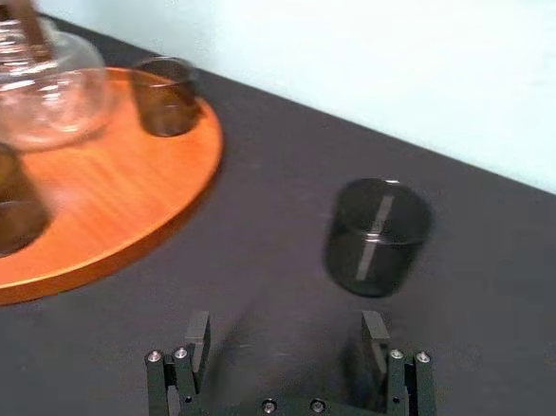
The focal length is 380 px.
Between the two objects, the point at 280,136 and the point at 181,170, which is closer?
the point at 181,170

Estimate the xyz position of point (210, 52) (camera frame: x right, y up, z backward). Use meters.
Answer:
(-0.095, 0.217, -0.518)

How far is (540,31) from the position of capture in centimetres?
31.6

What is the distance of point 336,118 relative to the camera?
17.59 inches

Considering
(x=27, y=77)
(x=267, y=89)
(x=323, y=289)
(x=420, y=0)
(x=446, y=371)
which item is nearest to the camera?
(x=446, y=371)

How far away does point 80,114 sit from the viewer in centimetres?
34.8

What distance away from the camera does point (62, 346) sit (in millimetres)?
226

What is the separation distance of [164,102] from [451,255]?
0.29 m

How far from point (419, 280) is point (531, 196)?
175mm

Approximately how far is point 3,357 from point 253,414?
187 millimetres

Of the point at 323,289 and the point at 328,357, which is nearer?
the point at 328,357

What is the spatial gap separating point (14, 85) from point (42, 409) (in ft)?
0.87

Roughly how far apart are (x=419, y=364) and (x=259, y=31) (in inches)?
16.73

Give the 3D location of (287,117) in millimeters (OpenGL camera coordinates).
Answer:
(12, 107, -442)

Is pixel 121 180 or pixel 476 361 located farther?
pixel 121 180

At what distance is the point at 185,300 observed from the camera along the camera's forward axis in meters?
0.26

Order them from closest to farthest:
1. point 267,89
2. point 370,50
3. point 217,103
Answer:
point 370,50
point 217,103
point 267,89

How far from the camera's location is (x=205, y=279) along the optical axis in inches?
10.57

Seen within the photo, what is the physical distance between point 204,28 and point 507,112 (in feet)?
1.25

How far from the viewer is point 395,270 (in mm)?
245

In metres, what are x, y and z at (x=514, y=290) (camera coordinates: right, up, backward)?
(0.176, -0.062, -0.278)

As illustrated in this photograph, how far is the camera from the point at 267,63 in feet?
1.57

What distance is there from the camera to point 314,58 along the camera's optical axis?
1.441 feet
